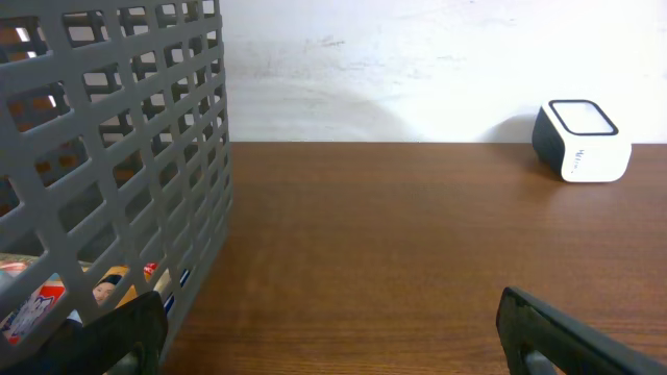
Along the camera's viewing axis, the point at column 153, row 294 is 9 cm out.
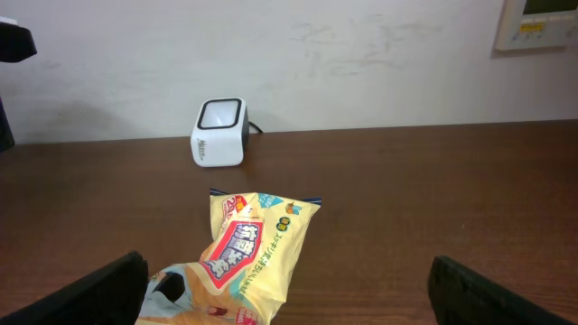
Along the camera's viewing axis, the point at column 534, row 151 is 48 cm out.
